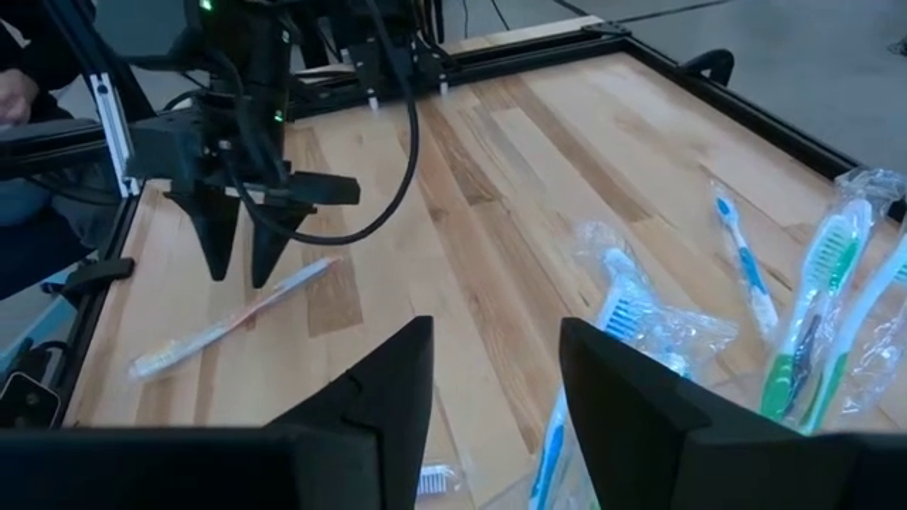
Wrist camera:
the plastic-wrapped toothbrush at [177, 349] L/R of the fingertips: left
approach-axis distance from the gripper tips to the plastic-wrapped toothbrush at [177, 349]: 0.231 m
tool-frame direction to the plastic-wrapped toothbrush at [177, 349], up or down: down
